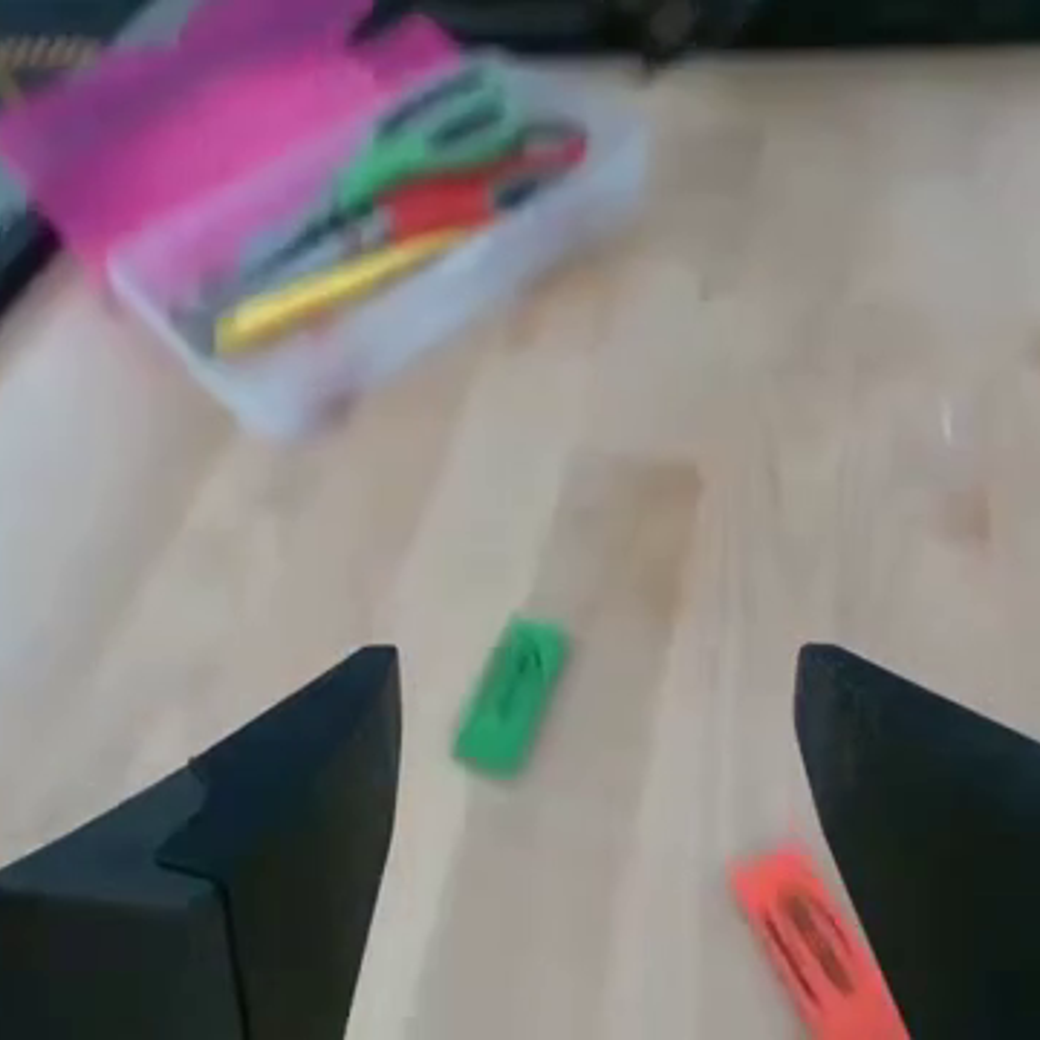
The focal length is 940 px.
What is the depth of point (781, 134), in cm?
44.1
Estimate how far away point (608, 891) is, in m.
0.246
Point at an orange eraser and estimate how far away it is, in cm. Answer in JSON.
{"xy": [830, 972], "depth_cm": 22.1}
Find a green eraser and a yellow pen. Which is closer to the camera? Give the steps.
Green eraser: pixel (521, 677), depth ≈ 28.2 cm
Yellow pen: pixel (270, 313), depth ≈ 40.4 cm
Comparison: 28.2 < 40.4
Answer: green eraser
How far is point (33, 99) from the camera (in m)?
0.475
